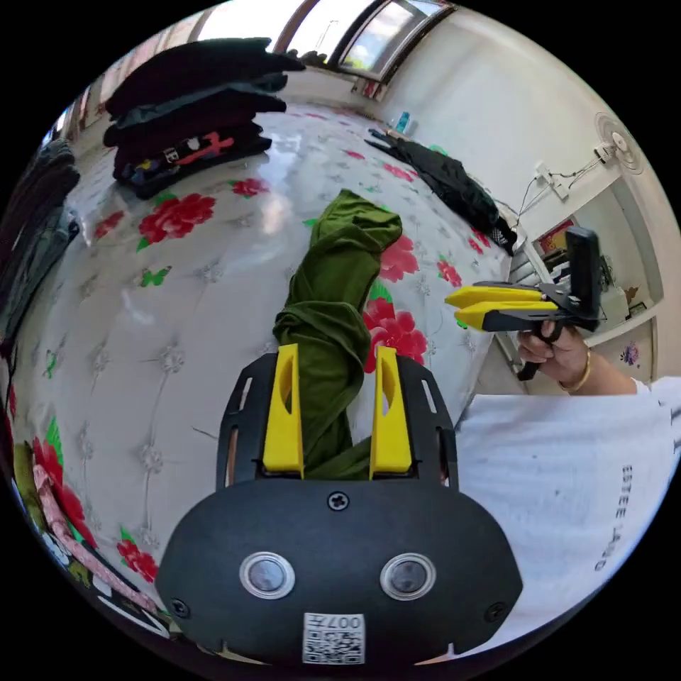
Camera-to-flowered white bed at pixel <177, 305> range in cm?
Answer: about 21.6 centimeters
